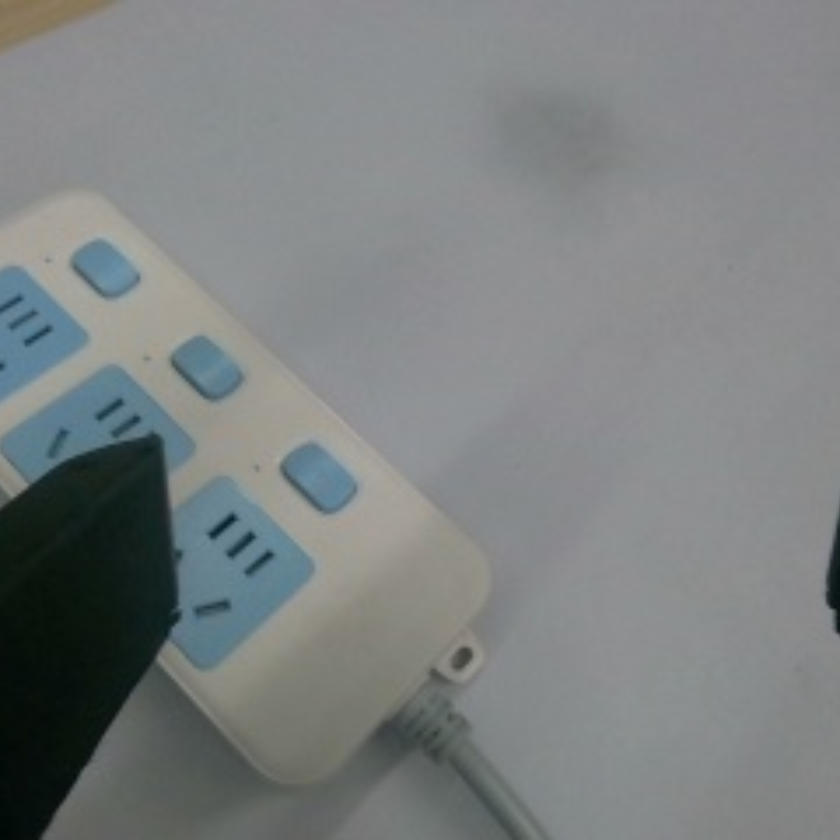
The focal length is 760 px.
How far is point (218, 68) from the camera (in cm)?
28.8
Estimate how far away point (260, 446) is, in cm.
19.0
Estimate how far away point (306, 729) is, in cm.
16.3
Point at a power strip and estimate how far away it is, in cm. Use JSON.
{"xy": [61, 341], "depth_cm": 19.4}
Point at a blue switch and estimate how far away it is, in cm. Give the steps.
Location: (313, 467)
Edges: (293, 452), (345, 504)
Span in pixels = sqrt((345 - 293)^2 + (504 - 452)^2) = 74 px
Actual span: about 1.8 cm
Depth = focal length * actual span / span in pixels = 760 * 1.8 / 74 = 18.5 cm
